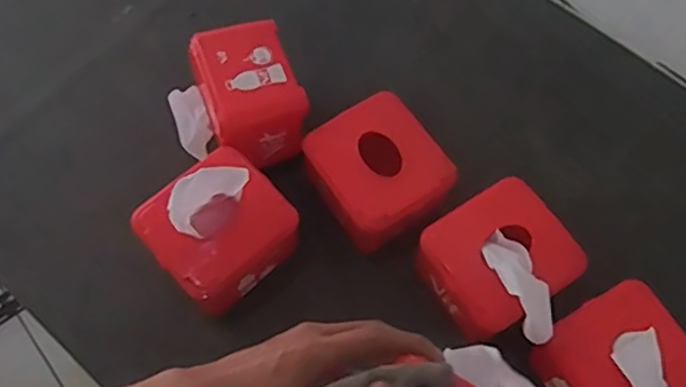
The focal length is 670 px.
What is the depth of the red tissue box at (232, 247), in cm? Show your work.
Edges: (168, 273), (270, 181)
Physical size ≈ 13.3 cm
Size in pixels = sqrt((270 - 168)^2 + (273 - 181)^2) = 137 px
Distance from the camera = focal length * physical size / size in pixels = 670 * 13.3 / 137 = 65.0 cm
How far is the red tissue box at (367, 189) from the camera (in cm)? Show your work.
Edges: (340, 112), (417, 221)
Physical size ≈ 13.9 cm
Size in pixels = sqrt((417 - 340)^2 + (221 - 112)^2) = 133 px
Distance from the camera = focal length * physical size / size in pixels = 670 * 13.9 / 133 = 70.0 cm
